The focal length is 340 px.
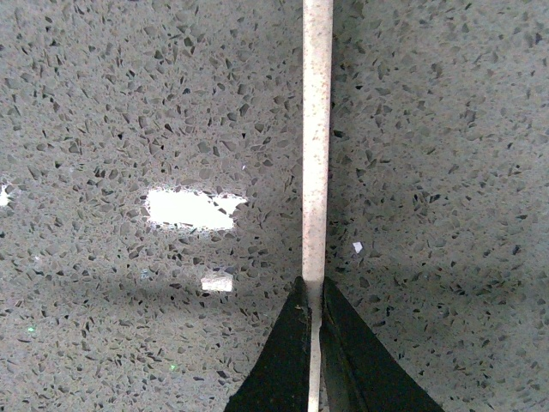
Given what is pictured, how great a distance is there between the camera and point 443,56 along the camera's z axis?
0.292 feet

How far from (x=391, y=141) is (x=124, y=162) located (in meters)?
0.076

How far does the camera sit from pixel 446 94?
9.1cm

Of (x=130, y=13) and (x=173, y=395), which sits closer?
(x=130, y=13)

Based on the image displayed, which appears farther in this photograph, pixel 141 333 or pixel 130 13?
pixel 141 333

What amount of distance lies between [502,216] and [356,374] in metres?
0.067

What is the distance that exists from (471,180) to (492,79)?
27mm

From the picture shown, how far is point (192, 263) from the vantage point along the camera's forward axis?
10.4 centimetres

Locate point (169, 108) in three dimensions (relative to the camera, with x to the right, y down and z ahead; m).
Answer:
(-0.029, -0.028, 0.094)

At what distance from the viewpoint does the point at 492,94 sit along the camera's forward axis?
0.091 meters

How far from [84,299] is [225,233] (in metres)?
0.051

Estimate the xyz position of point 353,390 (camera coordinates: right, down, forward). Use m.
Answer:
(0.014, 0.033, 0.062)

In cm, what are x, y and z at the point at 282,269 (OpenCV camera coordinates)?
(0.2, 1.8, 10.3)

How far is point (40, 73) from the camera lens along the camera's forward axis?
94mm

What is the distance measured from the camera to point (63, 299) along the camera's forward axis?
0.108 m

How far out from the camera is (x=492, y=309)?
10.4 centimetres

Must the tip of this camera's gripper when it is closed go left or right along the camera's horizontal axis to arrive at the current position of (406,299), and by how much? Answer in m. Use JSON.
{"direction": "right", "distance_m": 0.032}

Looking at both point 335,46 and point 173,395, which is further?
point 173,395

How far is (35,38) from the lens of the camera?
0.092 m

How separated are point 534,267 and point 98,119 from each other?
0.440 feet

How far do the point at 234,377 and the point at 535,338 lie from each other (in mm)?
96

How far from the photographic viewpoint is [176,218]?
0.101 m

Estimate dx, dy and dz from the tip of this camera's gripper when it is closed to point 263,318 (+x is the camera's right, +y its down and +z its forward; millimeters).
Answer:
(-11, 12, 7)

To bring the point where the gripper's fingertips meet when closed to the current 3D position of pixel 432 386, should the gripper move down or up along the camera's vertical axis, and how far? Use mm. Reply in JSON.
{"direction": "down", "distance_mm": 35}

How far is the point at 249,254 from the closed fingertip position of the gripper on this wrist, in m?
0.018
